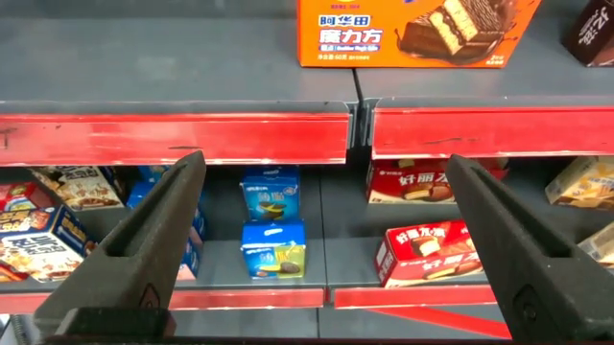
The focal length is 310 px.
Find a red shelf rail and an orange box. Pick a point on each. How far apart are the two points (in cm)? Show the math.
Red shelf rail: pixel (420, 132), depth ≈ 24.1 cm
Orange box: pixel (357, 33), depth ≈ 23.8 cm
Offset across the image ≈ 9.0 cm
Depth offset = 24.1 - 23.8 = 0.3 cm
Total distance = √(offset across the image² + depth offset²) = √(9.0² + 0.3²) = 9.0 cm
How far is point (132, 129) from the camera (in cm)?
23.6
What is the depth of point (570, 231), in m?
0.62
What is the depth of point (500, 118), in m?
0.24
